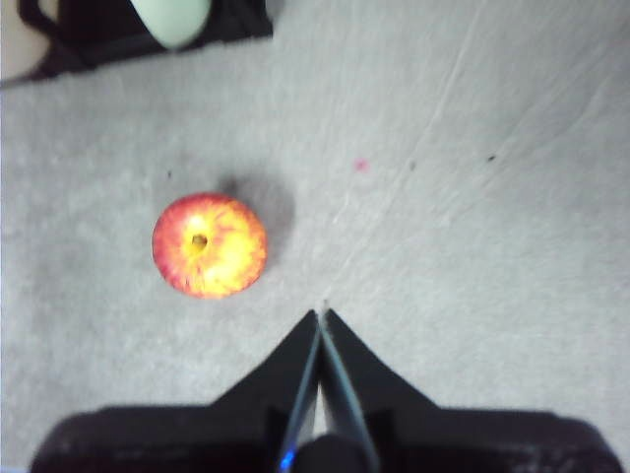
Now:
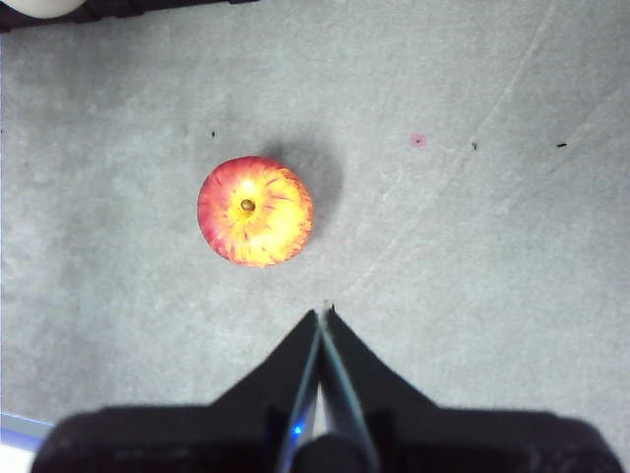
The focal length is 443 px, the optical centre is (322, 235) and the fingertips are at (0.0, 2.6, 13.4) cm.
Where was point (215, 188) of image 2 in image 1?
[167, 226]
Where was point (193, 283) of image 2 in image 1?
[160, 319]
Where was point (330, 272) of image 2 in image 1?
[290, 296]
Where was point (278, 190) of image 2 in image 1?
[226, 223]
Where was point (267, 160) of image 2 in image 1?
[216, 195]
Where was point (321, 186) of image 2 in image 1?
[274, 215]
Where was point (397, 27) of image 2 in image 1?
[331, 63]
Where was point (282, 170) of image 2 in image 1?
[230, 204]
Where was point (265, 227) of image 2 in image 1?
[217, 259]
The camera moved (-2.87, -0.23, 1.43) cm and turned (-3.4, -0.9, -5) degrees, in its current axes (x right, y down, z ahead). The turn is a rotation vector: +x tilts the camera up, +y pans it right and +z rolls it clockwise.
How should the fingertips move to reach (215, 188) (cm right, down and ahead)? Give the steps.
Match in image 1: (167, 226)
Lens distortion: small
With the camera's turn undone = (167, 226) rotated by (3.4, 0.9, 5) degrees = (177, 187)
Shift in x = 177 - 215 = -38 px
Pixels from centre = 177 - 322 = -145 px
Depth = (focal length · move right - pixels from centre · move ahead) / shift = (443 · (-2.87) - (-145) · 1.43) / (-38) = (-1271.41 - (-207.35)) / (-38) = -1064.06 / (-38) = 28.0 cm
Right of the camera = (x - centre x) · depth / focal length = (215 - 322) · 28.0 / 443 = -6.8 cm
Down from the camera = (y - centre y) · depth / focal length = (188 - 235) · 28.0 / 443 = -3.0 cm
From the fingertips = (right, down, depth) - fingertips = (-6.8, -3.0, 28.0) - (0.0, 2.6, 13.4) = (-6.8, -5.6, 14.6) cm
Would the fingertips close on that exact spot? no
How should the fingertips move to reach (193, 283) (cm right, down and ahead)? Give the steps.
Match in image 1: (160, 319)
Lens distortion: small
With the camera's turn undone = (160, 319) rotated by (3.4, 0.9, 5) degrees = (164, 278)
Shift in x = 164 - 193 = -29 px
Pixels from centre = 164 - 322 = -158 px
Depth = (focal length · move right - pixels from centre · move ahead) / shift = (443 · (-2.87) - (-158) · 1.43) / (-29) = (-1271.41 - (-225.94)) / (-29) = -1045.47 / (-29) = 36.1 cm
Right of the camera = (x - centre x) · depth / focal length = (193 - 322) · 36.1 / 443 = -10.5 cm
Down from the camera = (y - centre y) · depth / focal length = (283 - 235) · 36.1 / 443 = 3.9 cm
From the fingertips = (right, down, depth) - fingertips = (-10.5, 3.9, 36.1) - (0.0, 2.6, 13.4) = (-10.5, 1.3, 22.7) cm
Would the fingertips close on that exact spot? no
